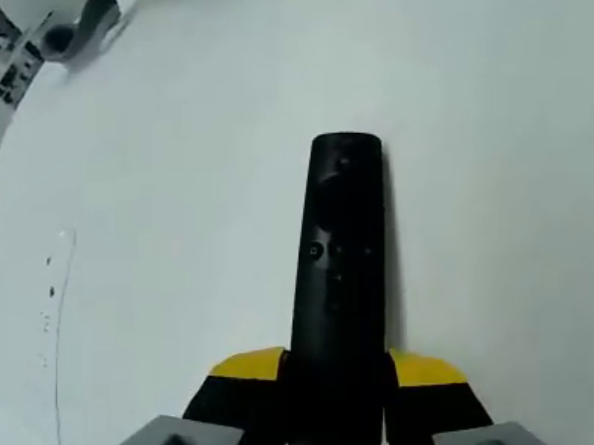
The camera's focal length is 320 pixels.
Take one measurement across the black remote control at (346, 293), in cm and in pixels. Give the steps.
Real size ≈ 3.4 cm
Edges: (296, 291), (383, 295)
Size in pixels = √((383 − 296)² + (295 − 291)²) = 87 px
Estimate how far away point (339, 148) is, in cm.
14.4
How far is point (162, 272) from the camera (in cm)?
17.2
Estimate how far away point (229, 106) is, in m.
0.216
